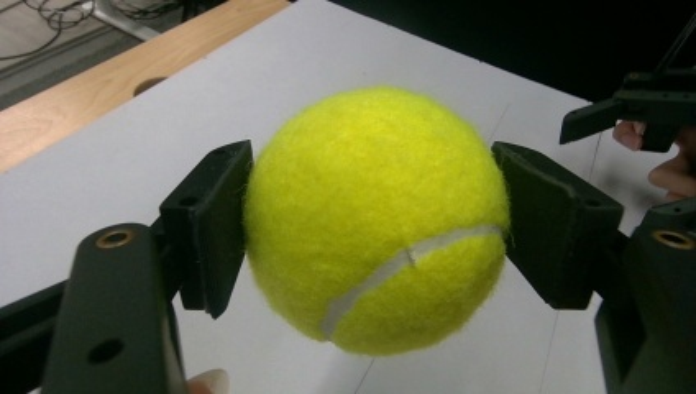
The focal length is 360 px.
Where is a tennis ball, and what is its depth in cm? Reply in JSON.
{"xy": [373, 217], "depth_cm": 5.8}
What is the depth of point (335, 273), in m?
0.060
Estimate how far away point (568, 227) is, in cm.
7.4
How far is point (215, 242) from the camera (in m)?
0.076
